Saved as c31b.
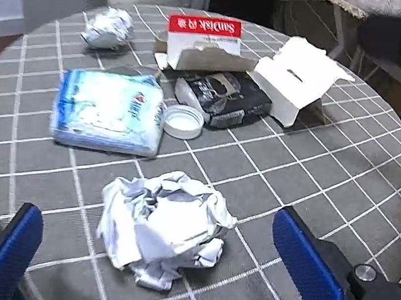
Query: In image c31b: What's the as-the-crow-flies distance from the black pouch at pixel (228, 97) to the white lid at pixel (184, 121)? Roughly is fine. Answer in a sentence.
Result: I'd say 4 centimetres.
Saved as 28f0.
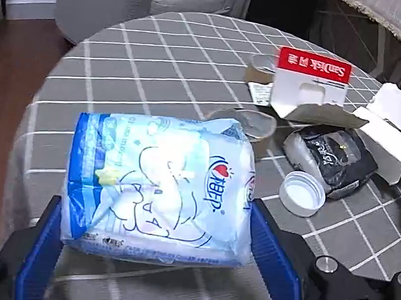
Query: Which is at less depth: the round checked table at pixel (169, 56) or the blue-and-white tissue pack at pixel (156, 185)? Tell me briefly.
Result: The blue-and-white tissue pack.
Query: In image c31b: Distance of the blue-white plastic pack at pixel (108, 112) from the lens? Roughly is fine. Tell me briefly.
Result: 20 centimetres or so.
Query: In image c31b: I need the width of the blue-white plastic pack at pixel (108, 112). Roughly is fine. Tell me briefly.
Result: Somewhere near 8 centimetres.
